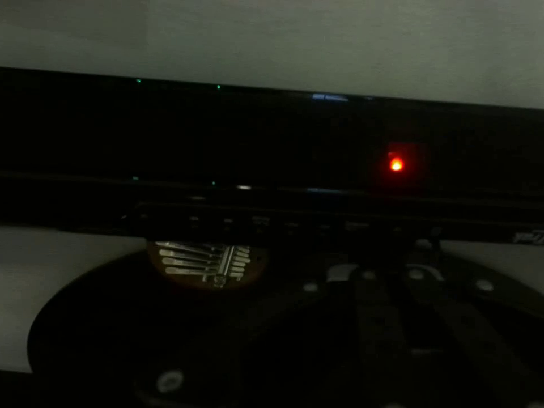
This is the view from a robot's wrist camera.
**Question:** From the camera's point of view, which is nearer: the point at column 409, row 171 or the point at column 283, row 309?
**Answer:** the point at column 283, row 309

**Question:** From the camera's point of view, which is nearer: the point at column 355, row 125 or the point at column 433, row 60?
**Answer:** the point at column 355, row 125

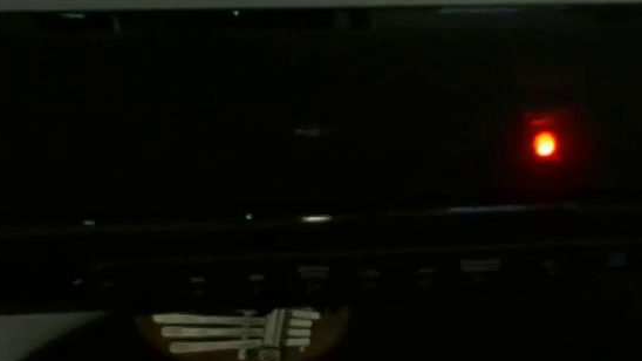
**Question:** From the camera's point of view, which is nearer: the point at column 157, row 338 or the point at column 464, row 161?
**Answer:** the point at column 464, row 161

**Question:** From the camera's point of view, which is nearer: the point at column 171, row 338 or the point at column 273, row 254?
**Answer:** the point at column 273, row 254

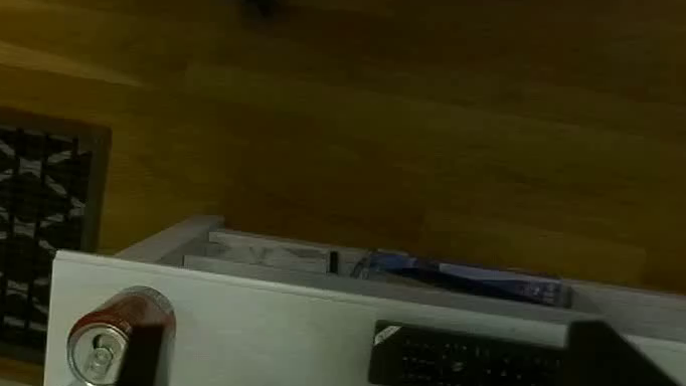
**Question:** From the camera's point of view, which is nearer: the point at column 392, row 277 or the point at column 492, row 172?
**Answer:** the point at column 392, row 277

